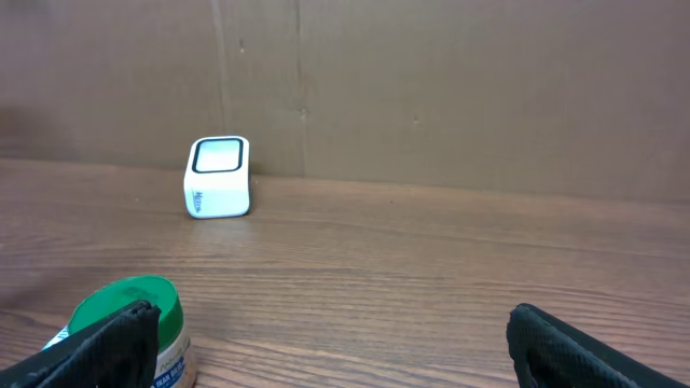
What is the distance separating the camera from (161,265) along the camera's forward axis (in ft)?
1.363

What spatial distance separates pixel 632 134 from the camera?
21.09 inches

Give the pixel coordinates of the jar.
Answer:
[161,306]

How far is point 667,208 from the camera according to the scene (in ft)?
1.836

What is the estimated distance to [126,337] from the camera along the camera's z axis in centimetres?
8.1

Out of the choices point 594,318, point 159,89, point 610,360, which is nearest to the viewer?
point 610,360

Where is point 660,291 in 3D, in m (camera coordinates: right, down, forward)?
(0.350, 0.109, 0.381)

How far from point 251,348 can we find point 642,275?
444 mm

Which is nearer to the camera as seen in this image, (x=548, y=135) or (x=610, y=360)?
(x=610, y=360)

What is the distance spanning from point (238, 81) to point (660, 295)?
0.650 metres

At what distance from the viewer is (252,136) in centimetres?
64.6

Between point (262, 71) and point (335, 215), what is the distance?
10.97 inches

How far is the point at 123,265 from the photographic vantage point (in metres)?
0.415

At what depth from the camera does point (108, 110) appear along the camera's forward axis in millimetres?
677

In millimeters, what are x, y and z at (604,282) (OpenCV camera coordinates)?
(298, 103, 393)

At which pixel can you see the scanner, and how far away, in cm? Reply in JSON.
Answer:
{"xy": [219, 176], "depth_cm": 50.4}

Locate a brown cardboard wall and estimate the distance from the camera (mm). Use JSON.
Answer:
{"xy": [432, 87], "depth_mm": 559}

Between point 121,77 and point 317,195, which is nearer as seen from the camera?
point 317,195

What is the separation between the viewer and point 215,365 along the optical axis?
0.961 feet

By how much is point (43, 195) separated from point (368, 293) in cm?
57.9
